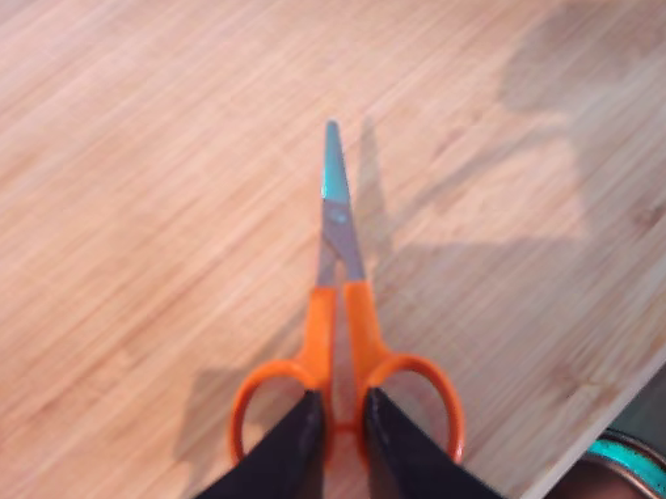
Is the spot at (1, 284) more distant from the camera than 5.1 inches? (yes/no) Yes
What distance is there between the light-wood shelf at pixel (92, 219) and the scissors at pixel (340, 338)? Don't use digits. Four inches
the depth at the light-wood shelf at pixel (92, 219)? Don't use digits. Seven inches
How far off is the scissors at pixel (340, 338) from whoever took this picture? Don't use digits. Six inches
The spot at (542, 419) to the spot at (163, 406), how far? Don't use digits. Four inches
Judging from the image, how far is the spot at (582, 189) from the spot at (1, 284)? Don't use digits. Seven inches
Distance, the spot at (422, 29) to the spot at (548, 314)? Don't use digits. Four inches
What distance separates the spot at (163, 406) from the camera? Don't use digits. Six inches
